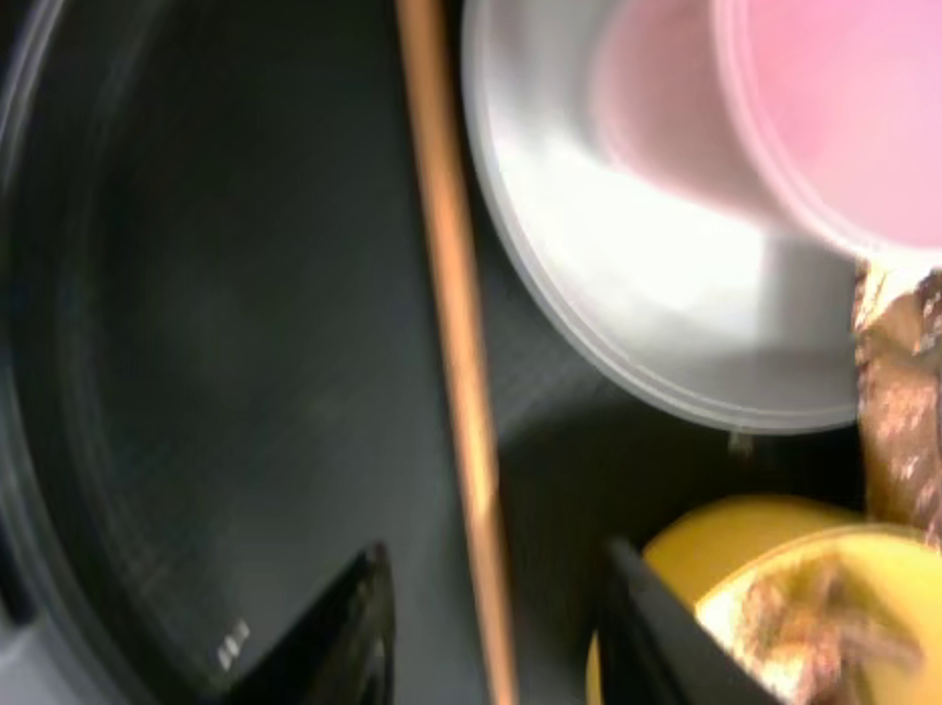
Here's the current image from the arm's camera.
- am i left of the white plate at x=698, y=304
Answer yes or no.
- yes
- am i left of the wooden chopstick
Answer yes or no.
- no
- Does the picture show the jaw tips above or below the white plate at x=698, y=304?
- below
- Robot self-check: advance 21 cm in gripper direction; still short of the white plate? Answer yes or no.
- no
